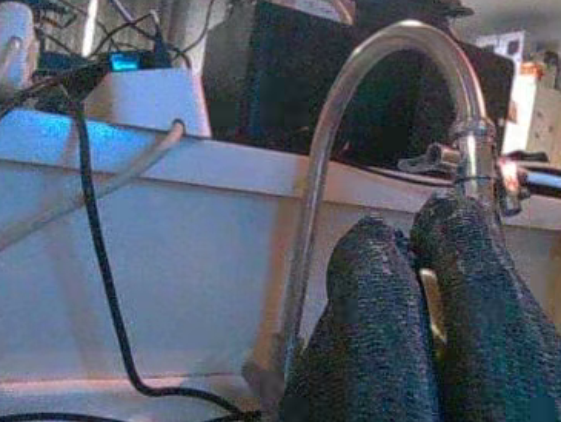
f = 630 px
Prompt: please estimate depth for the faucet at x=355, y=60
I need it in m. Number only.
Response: 0.434

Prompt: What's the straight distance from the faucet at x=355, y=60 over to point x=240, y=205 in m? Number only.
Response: 0.159

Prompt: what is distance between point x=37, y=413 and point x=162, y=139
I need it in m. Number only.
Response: 0.216

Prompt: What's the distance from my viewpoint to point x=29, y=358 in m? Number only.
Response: 0.474

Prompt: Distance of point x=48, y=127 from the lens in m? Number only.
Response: 0.438

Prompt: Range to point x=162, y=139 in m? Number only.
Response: 0.459

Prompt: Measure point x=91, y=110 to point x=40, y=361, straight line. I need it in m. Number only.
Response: 0.187

